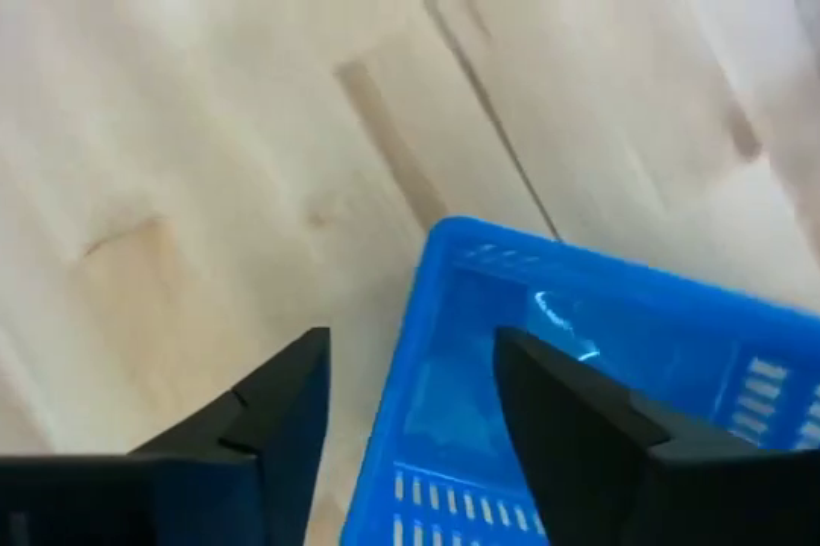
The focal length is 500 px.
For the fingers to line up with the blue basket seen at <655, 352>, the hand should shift 0.096 m right.
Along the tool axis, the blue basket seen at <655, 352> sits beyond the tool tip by 0.070 m.
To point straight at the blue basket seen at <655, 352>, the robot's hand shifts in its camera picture down.
